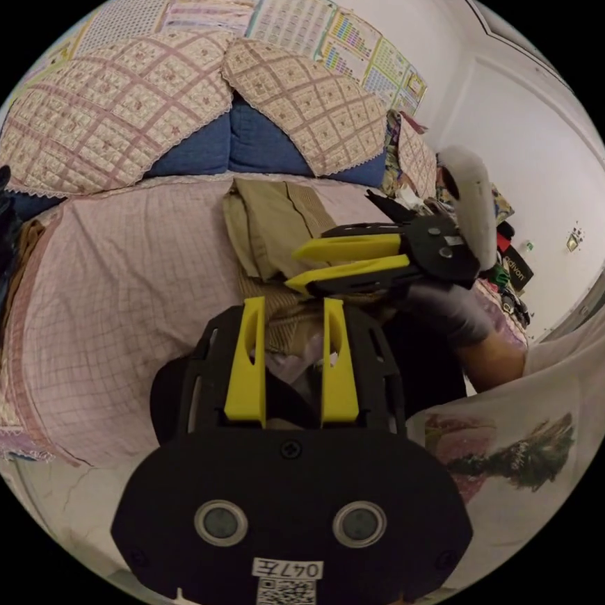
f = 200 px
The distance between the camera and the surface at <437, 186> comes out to 217.0 cm.
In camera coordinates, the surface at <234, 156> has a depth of 82.5 cm.
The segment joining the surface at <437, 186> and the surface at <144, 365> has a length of 344.2 cm.
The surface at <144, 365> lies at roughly 25.9 cm from the camera.
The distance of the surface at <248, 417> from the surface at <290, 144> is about 121.0 cm.
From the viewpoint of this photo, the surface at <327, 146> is 98.2 cm away.
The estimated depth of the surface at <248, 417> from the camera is 6.1 cm.
